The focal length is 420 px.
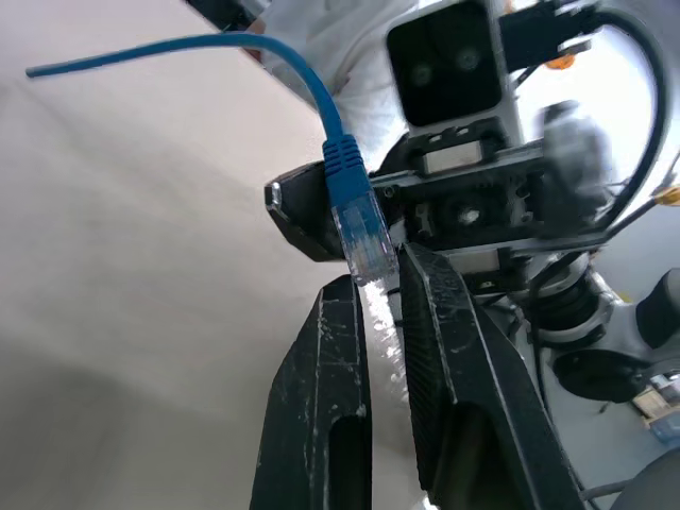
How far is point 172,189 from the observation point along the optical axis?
8.78 inches

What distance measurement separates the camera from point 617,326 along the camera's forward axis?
0.934 ft

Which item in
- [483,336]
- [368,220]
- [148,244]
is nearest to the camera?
[483,336]

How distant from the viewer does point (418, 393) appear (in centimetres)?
6.9

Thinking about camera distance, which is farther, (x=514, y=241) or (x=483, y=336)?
(x=514, y=241)

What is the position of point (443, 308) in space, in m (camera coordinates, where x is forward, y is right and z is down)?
(0.070, 0.017, 0.009)

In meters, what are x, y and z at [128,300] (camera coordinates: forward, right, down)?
(0.163, -0.083, 0.017)

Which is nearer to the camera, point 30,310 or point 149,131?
point 30,310

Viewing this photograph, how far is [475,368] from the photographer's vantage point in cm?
6.1

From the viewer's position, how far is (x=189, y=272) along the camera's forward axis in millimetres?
196

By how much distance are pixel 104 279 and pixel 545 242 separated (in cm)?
15.8

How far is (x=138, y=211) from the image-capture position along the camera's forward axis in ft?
0.64

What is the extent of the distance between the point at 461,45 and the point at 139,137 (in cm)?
17.6

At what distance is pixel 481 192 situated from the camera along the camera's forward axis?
0.448 ft

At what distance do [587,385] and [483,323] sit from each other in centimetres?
28.8

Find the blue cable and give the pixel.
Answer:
[337, 158]

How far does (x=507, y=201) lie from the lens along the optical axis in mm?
134

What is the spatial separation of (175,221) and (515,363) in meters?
0.19
